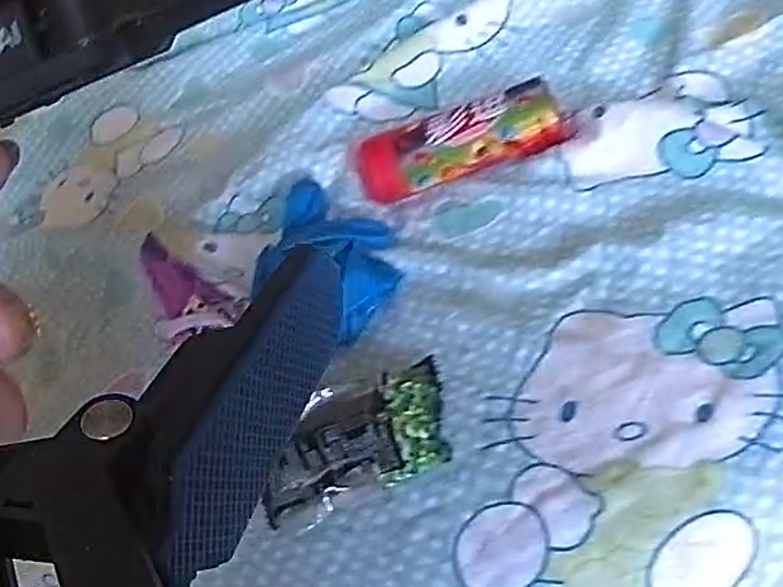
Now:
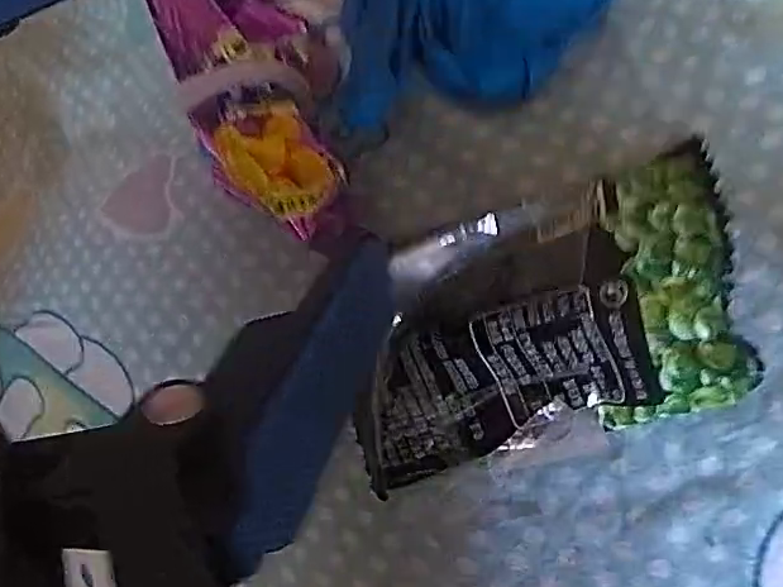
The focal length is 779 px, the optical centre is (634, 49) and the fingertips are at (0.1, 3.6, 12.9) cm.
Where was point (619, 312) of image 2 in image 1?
[384, 424]
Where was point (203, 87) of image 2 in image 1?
[179, 325]
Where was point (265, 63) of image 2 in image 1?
[212, 315]
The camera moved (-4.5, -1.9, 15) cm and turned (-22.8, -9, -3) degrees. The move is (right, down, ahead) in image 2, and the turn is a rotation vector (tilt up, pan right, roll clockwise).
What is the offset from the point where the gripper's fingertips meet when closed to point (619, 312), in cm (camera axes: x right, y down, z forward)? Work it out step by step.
Match in image 1: (384, 424)
Lens distortion: too large to triangulate
Estimated depth ≈ 11.6 cm
Right of the camera ≈ -0.2 cm
Down from the camera ≈ 4.1 cm
Offset = (right, down, depth) - fingertips = (-0.2, 4.1, 11.6) - (0.1, 3.6, 12.9) = (-0.3, 0.5, -1.3) cm
Between the fingers? yes
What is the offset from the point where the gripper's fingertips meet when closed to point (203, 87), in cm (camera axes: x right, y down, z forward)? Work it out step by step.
Match in image 1: (179, 325)
Lens distortion: too large to triangulate
Estimated depth ≈ 14.0 cm
Right of the camera ≈ -8.7 cm
Down from the camera ≈ 0.8 cm
Offset = (right, down, depth) - fingertips = (-8.7, 0.8, 14.0) - (0.1, 3.6, 12.9) = (-8.8, -2.8, 1.1) cm
Between the fingers? no
